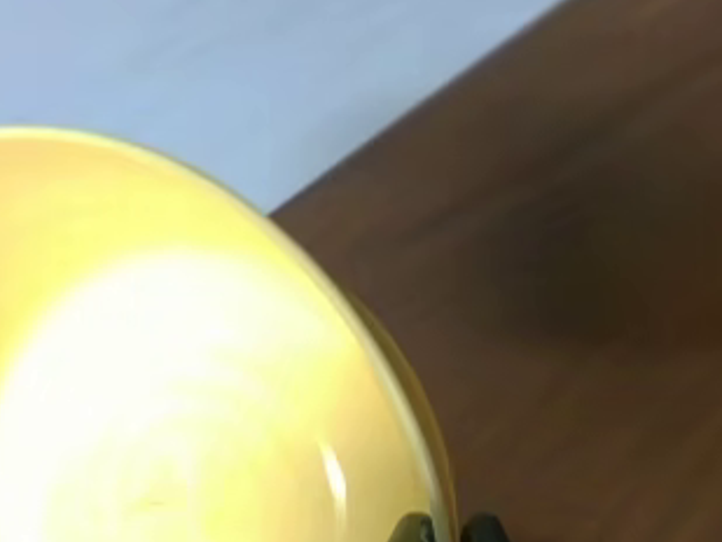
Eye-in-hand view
Give me the depth of pixel (x=335, y=115). Report lengths in inches. No need to be exact.
20 in
What distance is there between pixel (x=335, y=115) and pixel (x=150, y=120), in inches? No need to be exact.
5 in
I want to know how far pixel (x=157, y=129) is from the camera. Report lengths in inches. No need to be exact.
19 in
I'd like to know the distance between pixel (x=157, y=129) and pixel (x=246, y=92). Report lengths in inches. No need to be exact.
2 in
Compute the depth of pixel (x=246, y=92) in camera coordinates. Report lengths in inches. No need to be exact.
19 in
Depth comparison between pixel (x=426, y=120) and pixel (x=5, y=234): which is farther?
Pixel (x=426, y=120)
distance camera pixel (x=223, y=388)
Report lengths in inches. No need to be exact.
6 in
